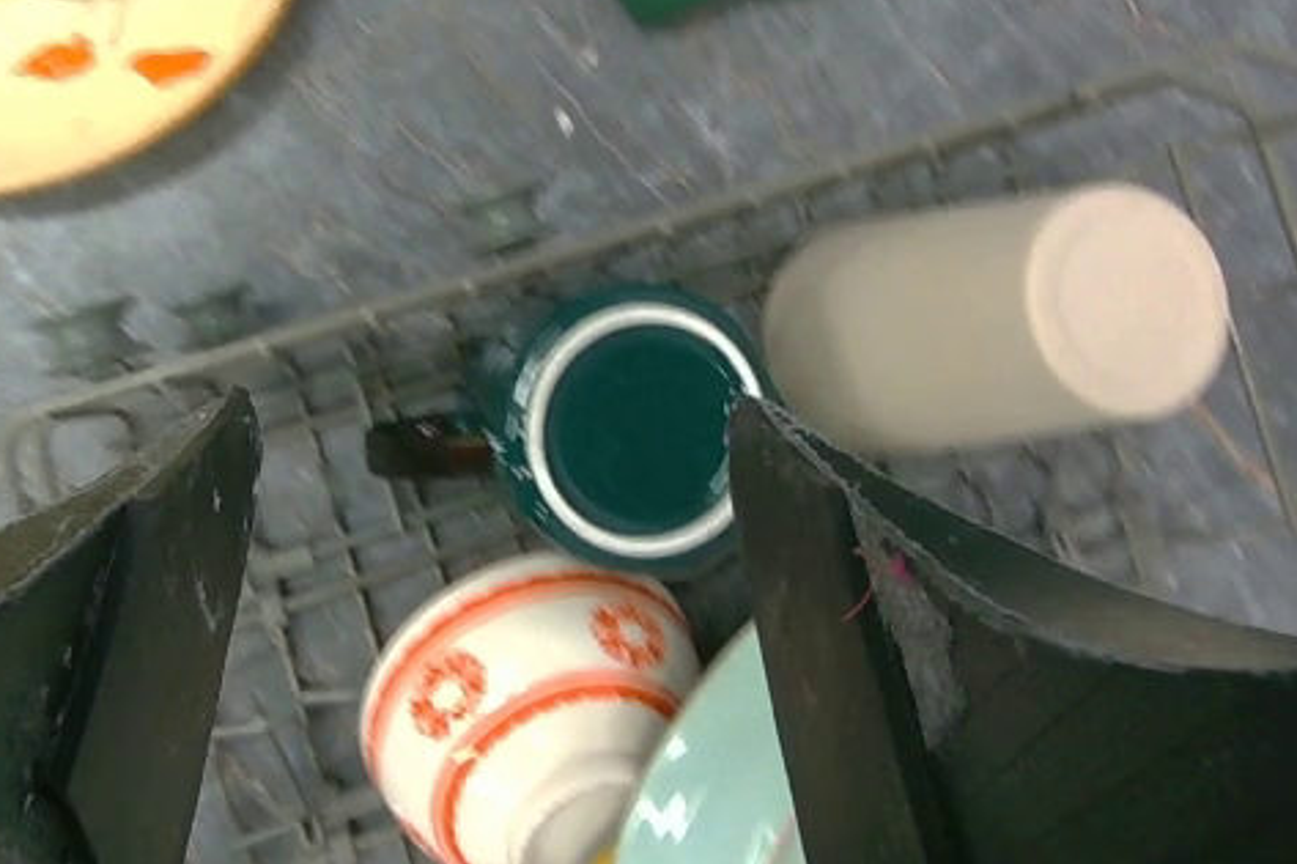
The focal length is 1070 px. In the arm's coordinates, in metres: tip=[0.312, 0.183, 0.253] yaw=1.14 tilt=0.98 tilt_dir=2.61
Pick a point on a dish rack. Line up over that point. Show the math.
Dish rack: at (270, 807)
Where the gripper would land: (393, 405)
Gap right in the picture ≈ -0.041 m
Gap up in the picture ≈ -0.138 m
Picture right, in the arm's axes = (cos(yaw), sin(yaw)) = (cos(1.14), sin(1.14)) = (0.418, 0.909)
Picture up, in the arm's axes = (-sin(yaw), cos(yaw)) = (-0.909, 0.418)
Move = gap right × picture right + gap up × picture up = -0.041 × (0.418, 0.909) + (-0.138) × (-0.909, 0.418) = (0.108, -0.095) m
New position = tip + move = (0.312, 0.183) + (0.108, -0.095) = (0.420, 0.088) m
Length of the move = √(0.108² + (-0.095)²) = 0.144 m
Lined up to begin with (within 0.02 m)? 0.144 ≥ 0.02, so no
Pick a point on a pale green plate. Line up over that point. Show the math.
Pale green plate: at (708, 857)
Where the gripper would land: (393, 405)
Gap right in the picture ≈ 0.080 m
Gap up in the picture ≈ -0.121 m
Picture right, in the arm's axes = (cos(yaw), sin(yaw)) = (cos(1.14), sin(1.14)) = (0.418, 0.909)
Picture up, in the arm's axes = (-sin(yaw), cos(yaw)) = (-0.909, 0.418)
Move = gap right × picture right + gap up × picture up = 0.080 × (0.418, 0.909) + (-0.121) × (-0.909, 0.418) = (0.143, 0.022) m
New position = tip + move = (0.312, 0.183) + (0.143, 0.022) = (0.455, 0.205) m
Length of the move = √(0.143² + 0.022²) = 0.145 m
Lined up to begin with (within 0.02 m)? 0.145 ≥ 0.02, so no
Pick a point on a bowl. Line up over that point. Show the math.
Bowl: at (525, 698)
Where the gripper would land: (393, 405)
Gap right in the picture ≈ 0.033 m
Gap up in the picture ≈ -0.082 m
Picture right, in the arm's axes = (cos(yaw), sin(yaw)) = (cos(1.14), sin(1.14)) = (0.418, 0.909)
Picture up, in the arm's axes = (-sin(yaw), cos(yaw)) = (-0.909, 0.418)
Move = gap right × picture right + gap up × picture up = 0.033 × (0.418, 0.909) + (-0.082) × (-0.909, 0.418) = (0.088, -0.004) m
New position = tip + move = (0.312, 0.183) + (0.088, -0.004) = (0.400, 0.179) m
Length of the move = √(0.088² + (-0.004)²) = 0.088 m
Lined up to begin with (within 0.02 m)? 0.088 ≥ 0.02, so no
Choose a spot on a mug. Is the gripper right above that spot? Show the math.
Mug: at (599, 410)
Where the gripper would land: (393, 405)
Gap right in the picture ≈ 0.051 m
Gap up in the picture ≈ 0.000 m
Picture right, in the arm's axes = (cos(yaw), sin(yaw)) = (cos(1.14), sin(1.14)) = (0.418, 0.909)
Picture up, in the arm's axes = (-sin(yaw), cos(yaw)) = (-0.909, 0.418)
Move = gap right × picture right + gap up × picture up = 0.051 × (0.418, 0.909) + 0.000 × (-0.909, 0.418) = (0.021, 0.046) m
New position = tip + move = (0.312, 0.183) + (0.021, 0.046) = (0.333, 0.229) m
Length of the move = √(0.021² + 0.046²) = 0.051 m
Lined up (within 0.02 m)? 0.051 ≥ 0.02, so no
